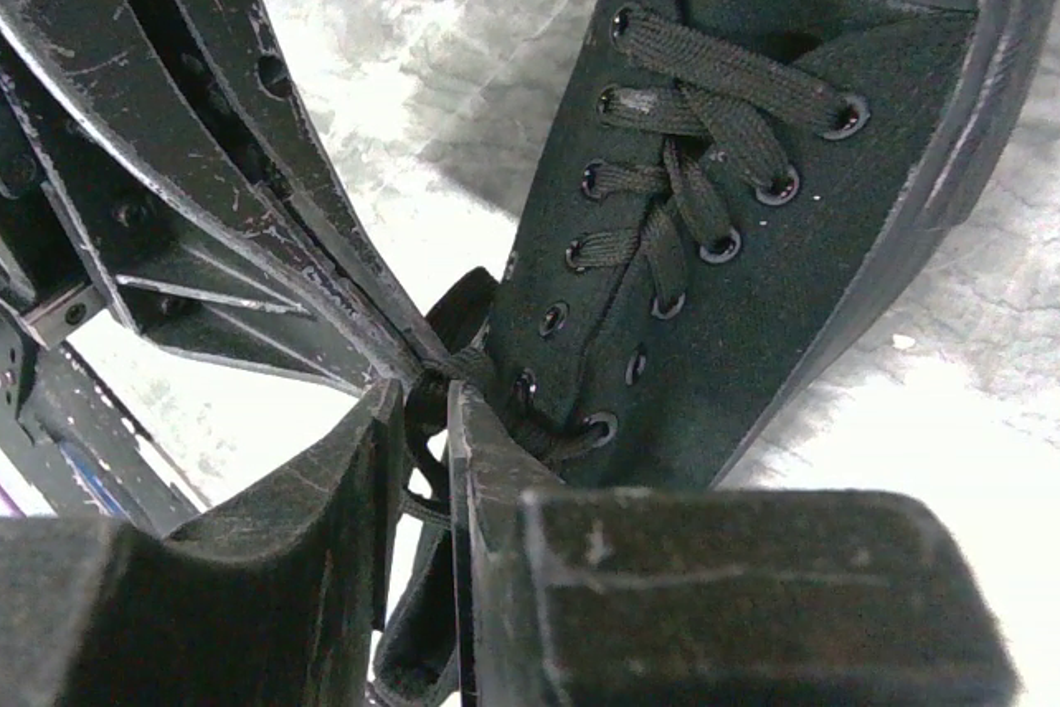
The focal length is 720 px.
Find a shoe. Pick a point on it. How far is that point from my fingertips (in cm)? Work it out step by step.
Where the fingertips would meet: pixel (426, 397), depth ≈ 14.9 cm
Shoe: pixel (808, 61), depth ≈ 13.1 cm
Ahead = object depth - fingertip depth = 13.1 - 14.9 = -1.8 cm
Right of the fingertips ≈ 7.1 cm
Down from the fingertips ≈ -6.4 cm
Straight-line distance = sqrt(ahead^2 + right^2 + down^2) = sqrt((-1.8)^2 + 7.1^2 + (-6.4)^2) = 9.7 cm
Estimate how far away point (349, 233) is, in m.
0.152
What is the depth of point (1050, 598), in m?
0.165
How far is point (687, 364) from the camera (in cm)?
16.1
